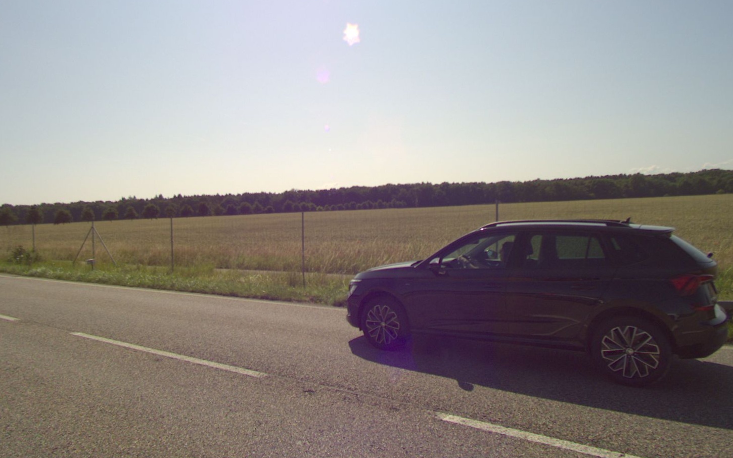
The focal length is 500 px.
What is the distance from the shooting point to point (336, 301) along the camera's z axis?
1091 cm

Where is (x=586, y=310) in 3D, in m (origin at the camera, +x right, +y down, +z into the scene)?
(2.06, 0.74, 4.91)

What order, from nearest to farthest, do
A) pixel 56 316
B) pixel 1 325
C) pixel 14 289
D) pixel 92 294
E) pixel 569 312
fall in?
1. pixel 569 312
2. pixel 1 325
3. pixel 56 316
4. pixel 92 294
5. pixel 14 289

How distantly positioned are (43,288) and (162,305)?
7.05 metres

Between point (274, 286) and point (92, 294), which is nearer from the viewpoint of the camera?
point (274, 286)

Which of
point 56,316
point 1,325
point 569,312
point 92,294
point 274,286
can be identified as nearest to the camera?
point 569,312

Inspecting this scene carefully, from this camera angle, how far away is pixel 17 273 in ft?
70.2

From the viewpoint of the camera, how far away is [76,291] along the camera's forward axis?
14707mm

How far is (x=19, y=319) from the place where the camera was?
9.92 meters

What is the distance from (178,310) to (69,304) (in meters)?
3.42

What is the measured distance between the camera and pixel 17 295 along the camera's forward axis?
1384 centimetres

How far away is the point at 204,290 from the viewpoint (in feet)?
40.8

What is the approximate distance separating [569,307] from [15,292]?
16.3 meters

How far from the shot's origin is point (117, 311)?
34.7ft

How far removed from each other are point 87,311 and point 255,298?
3.68 meters

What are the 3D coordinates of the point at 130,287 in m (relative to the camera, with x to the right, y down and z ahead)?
(-6.71, 1.62, 13.90)

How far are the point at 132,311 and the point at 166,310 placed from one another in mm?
773

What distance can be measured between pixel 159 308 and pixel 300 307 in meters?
3.35

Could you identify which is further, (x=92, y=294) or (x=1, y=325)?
(x=92, y=294)

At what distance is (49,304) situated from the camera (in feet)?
39.3

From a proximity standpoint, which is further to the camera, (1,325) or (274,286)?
(274,286)

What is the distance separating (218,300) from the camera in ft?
37.7

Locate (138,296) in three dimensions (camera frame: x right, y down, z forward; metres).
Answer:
(-6.05, 1.74, 13.00)
